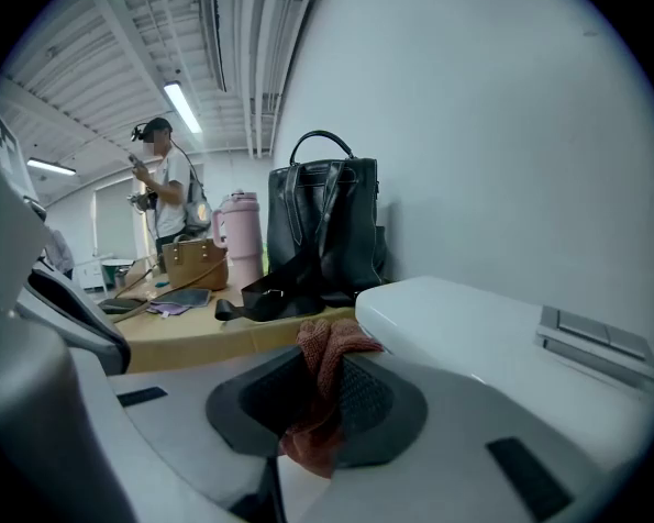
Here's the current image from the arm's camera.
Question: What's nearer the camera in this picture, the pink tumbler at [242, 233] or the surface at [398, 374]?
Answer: the surface at [398, 374]

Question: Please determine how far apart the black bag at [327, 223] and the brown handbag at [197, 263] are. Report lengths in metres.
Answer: 0.400m

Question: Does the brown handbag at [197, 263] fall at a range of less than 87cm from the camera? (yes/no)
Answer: yes

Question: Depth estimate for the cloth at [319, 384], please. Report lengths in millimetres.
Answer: 93mm

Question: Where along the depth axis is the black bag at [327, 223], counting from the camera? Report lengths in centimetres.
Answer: 29.2cm

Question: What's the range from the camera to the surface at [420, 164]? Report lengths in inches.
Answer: 11.2in

